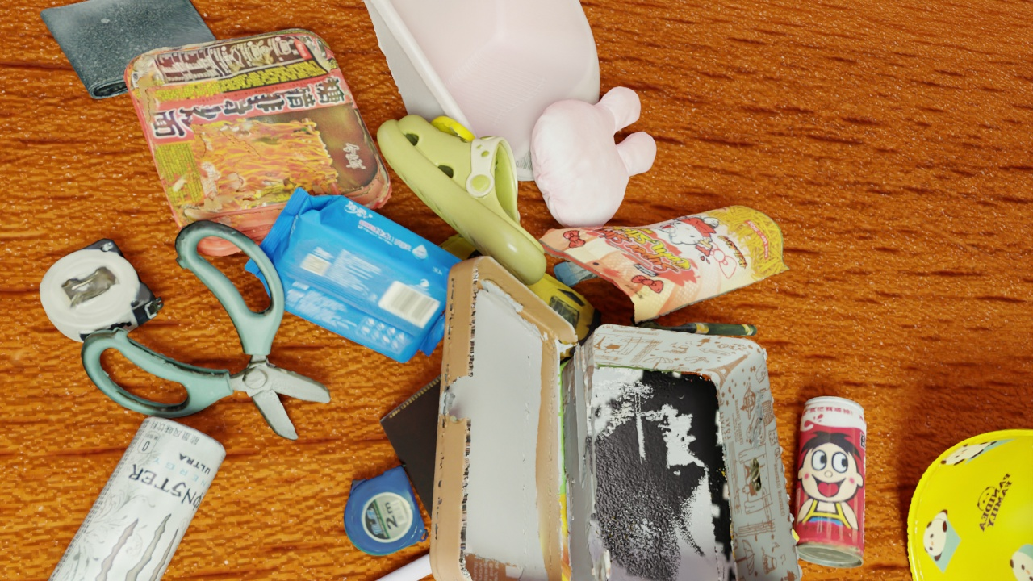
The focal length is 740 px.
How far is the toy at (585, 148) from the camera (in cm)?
69.3
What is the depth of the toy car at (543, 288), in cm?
62.5
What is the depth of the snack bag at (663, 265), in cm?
64.1
